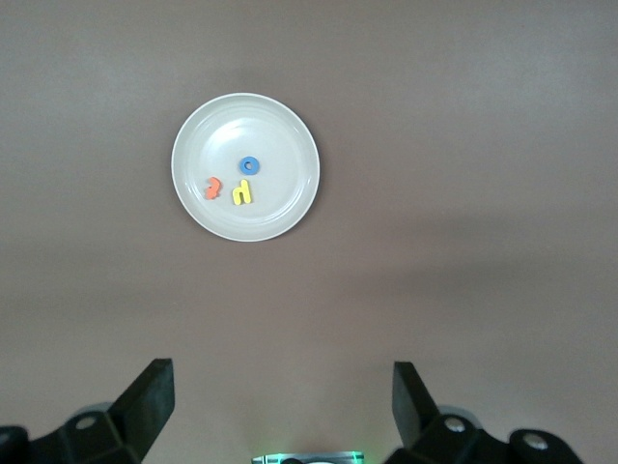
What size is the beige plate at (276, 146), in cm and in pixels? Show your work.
Real span ≈ 20.1 cm
Opposite edges: (245, 93), (245, 242)
Span in the image = 242 − 93 = 149 px
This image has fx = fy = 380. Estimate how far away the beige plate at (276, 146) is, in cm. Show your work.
Depth = focal length × real span / span in the image = 380 × 20.1 / 149 = 51.3 cm
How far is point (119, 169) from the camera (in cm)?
52.4
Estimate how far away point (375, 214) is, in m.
0.549
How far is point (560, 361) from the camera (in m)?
0.617
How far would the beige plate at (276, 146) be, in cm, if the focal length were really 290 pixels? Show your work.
Depth = focal length × real span / span in the image = 290 × 20.1 / 149 = 39.1 cm
